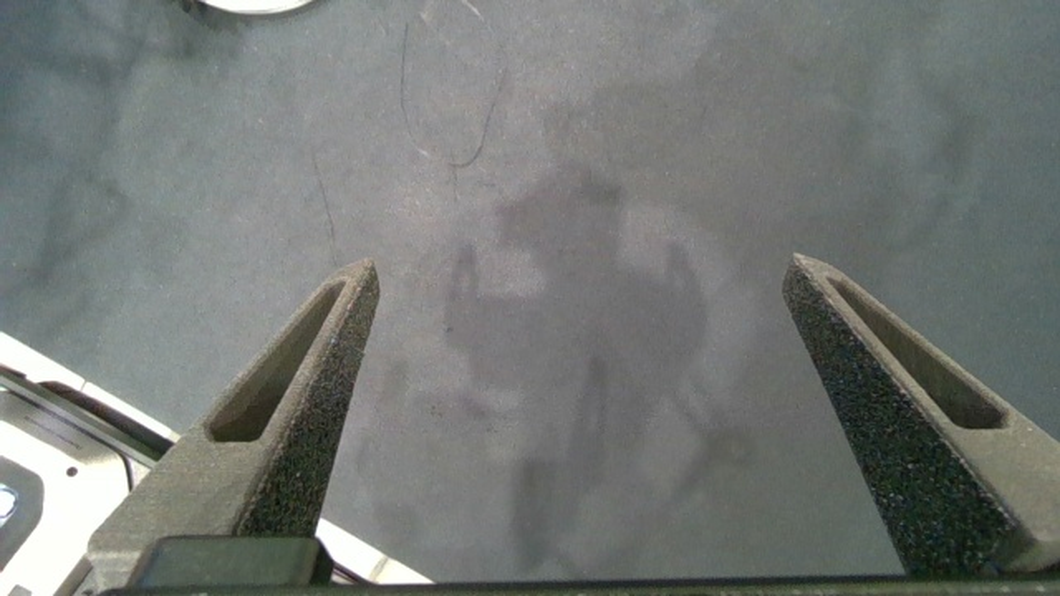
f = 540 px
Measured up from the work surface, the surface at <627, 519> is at 0.000 m.
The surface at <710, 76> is 0.000 m above the work surface.
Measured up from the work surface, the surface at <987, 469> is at 0.197 m.
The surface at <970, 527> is 0.198 m above the work surface.
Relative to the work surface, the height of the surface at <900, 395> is 0.182 m.
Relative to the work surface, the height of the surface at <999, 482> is 0.199 m.
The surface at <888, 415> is 0.180 m above the work surface.
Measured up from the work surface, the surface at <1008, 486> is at 0.199 m.
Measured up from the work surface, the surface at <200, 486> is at 0.205 m.
